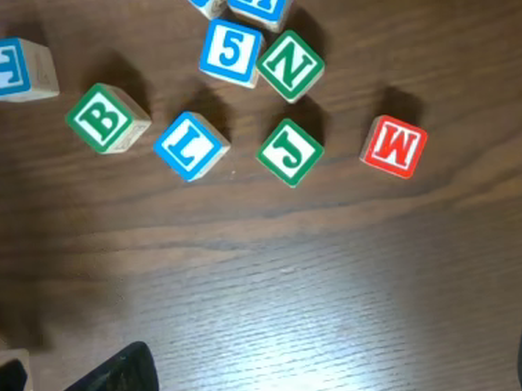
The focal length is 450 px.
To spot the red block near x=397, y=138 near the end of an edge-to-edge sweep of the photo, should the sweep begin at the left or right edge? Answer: left
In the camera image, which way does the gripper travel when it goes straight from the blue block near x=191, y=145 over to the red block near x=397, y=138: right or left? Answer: right
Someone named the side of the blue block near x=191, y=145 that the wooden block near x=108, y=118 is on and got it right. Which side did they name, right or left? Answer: left
